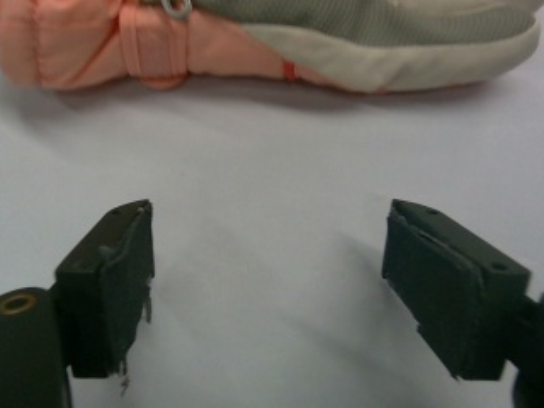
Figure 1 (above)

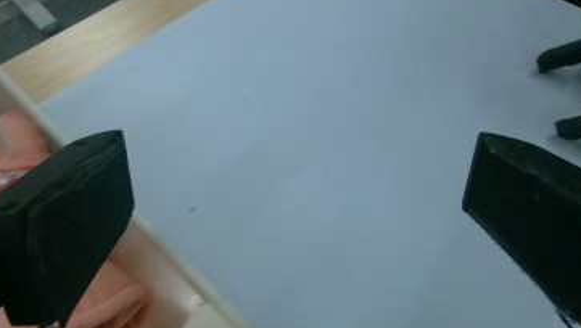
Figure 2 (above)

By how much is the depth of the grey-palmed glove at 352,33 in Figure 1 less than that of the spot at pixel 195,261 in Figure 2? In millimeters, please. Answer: 115 mm.
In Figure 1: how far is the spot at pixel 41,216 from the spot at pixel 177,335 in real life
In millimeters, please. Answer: ~62 mm.
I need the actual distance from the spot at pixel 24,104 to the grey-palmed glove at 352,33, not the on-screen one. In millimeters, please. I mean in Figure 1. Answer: ~130 mm.
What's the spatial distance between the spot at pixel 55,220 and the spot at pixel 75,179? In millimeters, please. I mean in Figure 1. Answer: ~17 mm.
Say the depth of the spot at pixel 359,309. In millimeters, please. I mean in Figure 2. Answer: ~240 mm.
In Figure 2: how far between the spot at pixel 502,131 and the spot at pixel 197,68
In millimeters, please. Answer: ~287 mm.
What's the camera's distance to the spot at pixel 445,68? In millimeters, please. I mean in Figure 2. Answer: ~347 mm.
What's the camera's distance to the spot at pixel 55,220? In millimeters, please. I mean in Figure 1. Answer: ~115 mm.
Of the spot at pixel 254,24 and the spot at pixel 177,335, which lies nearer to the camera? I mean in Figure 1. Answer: The spot at pixel 177,335.
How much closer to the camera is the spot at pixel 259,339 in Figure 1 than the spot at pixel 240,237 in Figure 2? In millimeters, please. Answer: 155 mm.
